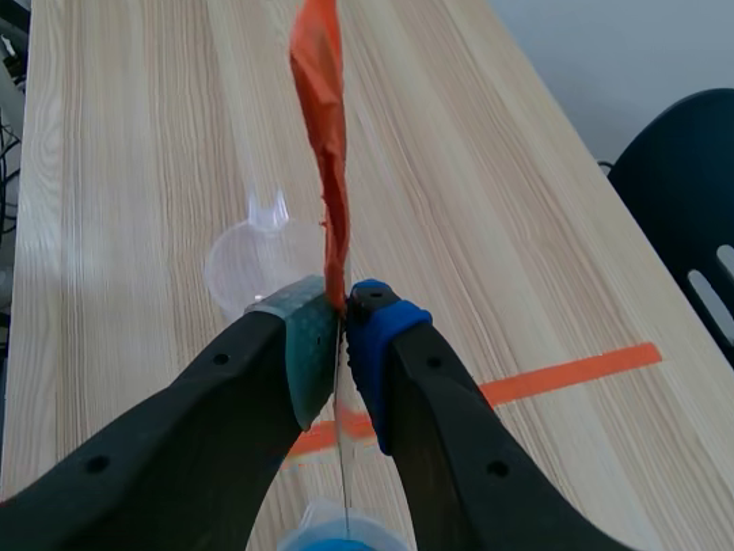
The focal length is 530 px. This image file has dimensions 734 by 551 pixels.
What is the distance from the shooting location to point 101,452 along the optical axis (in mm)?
66

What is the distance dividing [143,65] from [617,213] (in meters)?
0.562

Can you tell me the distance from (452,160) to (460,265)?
140 millimetres

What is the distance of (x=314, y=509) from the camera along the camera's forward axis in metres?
0.381

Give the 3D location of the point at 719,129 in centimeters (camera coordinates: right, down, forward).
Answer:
(41.6, -17.3, 60.3)

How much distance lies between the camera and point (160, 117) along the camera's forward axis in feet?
1.918

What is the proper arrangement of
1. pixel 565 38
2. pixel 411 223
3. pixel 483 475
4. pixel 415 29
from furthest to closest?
pixel 565 38, pixel 415 29, pixel 411 223, pixel 483 475

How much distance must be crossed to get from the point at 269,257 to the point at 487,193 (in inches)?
10.02

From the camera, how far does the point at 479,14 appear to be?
749 millimetres

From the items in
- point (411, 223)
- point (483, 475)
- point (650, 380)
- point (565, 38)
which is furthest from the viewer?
point (565, 38)

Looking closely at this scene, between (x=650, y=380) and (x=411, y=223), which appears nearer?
(x=650, y=380)

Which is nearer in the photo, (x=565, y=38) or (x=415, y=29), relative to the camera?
(x=415, y=29)

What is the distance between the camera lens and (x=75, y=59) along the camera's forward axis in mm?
624

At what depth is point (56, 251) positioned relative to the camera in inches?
19.01

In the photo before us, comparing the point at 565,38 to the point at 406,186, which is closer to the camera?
the point at 406,186

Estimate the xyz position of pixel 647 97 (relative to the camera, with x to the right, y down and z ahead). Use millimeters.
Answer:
(532, -339, 979)

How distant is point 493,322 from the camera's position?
0.478 metres

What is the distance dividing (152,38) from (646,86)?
84.4cm

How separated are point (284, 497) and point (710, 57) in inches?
38.41

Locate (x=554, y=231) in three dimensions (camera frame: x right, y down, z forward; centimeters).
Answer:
(19.4, -4.6, 54.2)

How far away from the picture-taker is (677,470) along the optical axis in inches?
16.31

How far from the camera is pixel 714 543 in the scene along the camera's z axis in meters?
0.385

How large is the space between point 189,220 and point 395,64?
13.13 inches
